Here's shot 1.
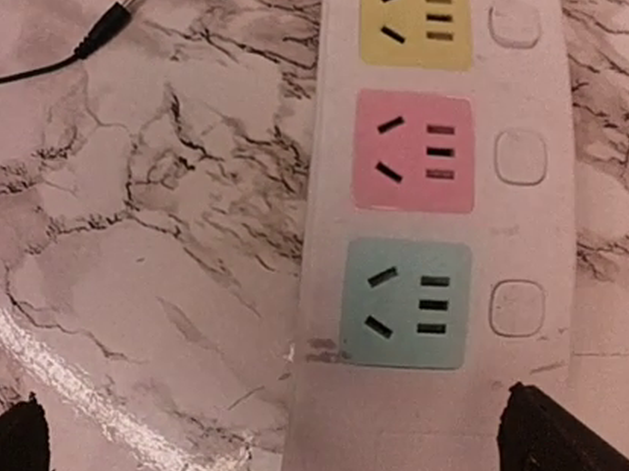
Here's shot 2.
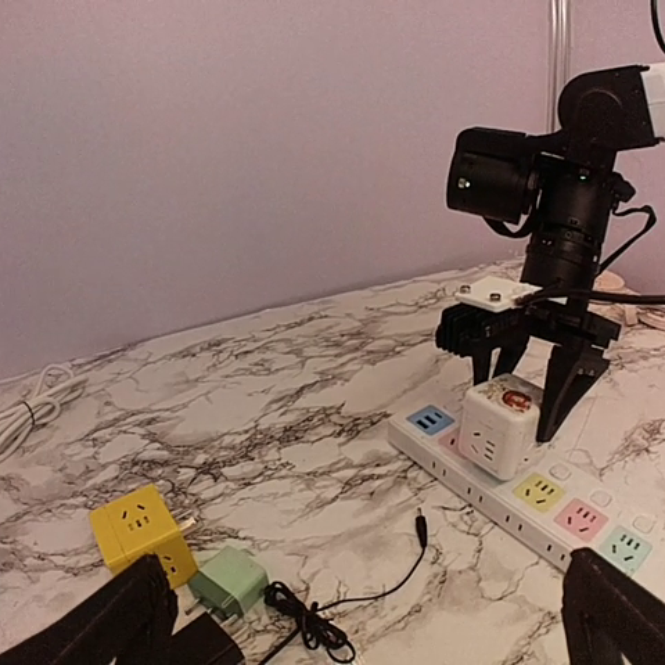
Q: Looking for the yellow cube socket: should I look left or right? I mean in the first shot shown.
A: Right.
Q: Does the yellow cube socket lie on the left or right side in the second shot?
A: Left.
